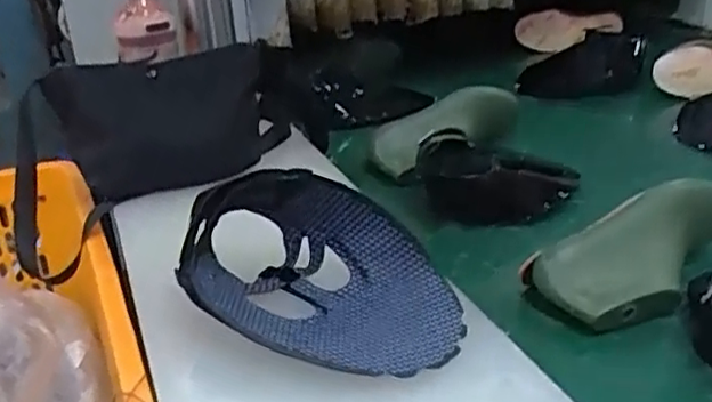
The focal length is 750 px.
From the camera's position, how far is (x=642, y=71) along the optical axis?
111.8 cm

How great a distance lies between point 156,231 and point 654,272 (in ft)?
1.608

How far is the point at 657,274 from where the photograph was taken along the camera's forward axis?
0.617 metres

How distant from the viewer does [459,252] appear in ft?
2.500

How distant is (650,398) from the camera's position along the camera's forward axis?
549 millimetres

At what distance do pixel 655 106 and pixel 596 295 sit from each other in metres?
0.585

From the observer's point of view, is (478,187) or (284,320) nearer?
(284,320)

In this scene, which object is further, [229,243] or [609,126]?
[609,126]

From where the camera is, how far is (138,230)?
31.26 inches

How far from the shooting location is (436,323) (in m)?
0.562

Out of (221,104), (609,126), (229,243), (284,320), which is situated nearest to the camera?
(284,320)

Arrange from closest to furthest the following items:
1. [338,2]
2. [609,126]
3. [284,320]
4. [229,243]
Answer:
[284,320] → [229,243] → [609,126] → [338,2]

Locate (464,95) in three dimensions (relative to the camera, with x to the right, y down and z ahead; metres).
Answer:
(0.147, -0.143, 1.007)

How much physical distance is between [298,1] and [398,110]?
0.918 ft

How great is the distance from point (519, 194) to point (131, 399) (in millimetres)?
488

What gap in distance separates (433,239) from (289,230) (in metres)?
0.183

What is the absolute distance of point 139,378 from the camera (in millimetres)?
582

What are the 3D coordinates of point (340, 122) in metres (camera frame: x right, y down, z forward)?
(-0.023, -0.118, 1.123)

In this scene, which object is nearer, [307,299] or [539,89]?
[307,299]

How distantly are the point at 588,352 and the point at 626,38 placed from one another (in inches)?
26.73

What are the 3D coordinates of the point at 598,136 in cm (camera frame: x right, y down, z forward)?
(36.7, -9.8, 112.9)

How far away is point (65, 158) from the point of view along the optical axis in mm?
903

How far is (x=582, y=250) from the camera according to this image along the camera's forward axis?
0.649 meters
